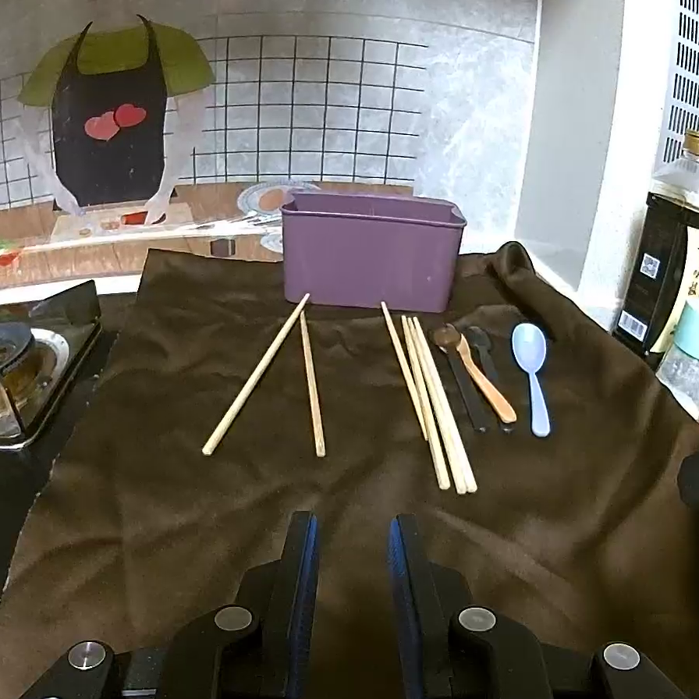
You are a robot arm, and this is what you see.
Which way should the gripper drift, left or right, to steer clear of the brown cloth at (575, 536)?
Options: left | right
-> left
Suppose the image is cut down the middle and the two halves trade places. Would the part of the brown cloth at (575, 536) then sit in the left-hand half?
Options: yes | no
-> yes
